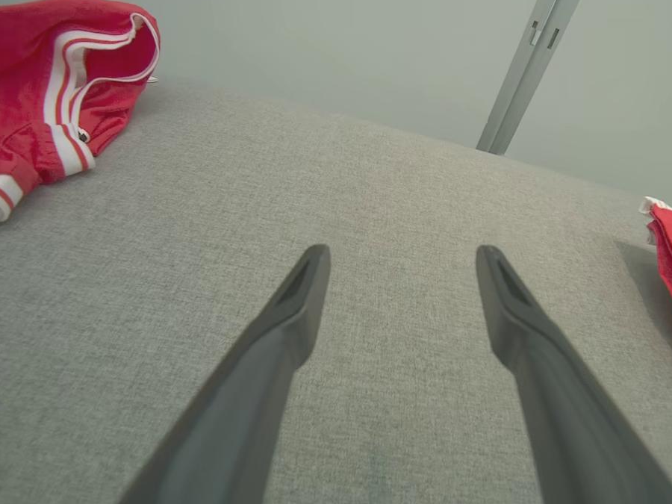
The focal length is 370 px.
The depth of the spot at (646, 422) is 169 millimetres.
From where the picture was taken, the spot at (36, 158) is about 222 millimetres away.
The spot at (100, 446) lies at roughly 145 millimetres from the camera.
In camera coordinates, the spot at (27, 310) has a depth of 176 millimetres.
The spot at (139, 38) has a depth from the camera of 287 millimetres.
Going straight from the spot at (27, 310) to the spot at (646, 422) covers 306 millimetres.
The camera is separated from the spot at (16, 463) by 138 millimetres.
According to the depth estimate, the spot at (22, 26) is 238 millimetres from the camera.
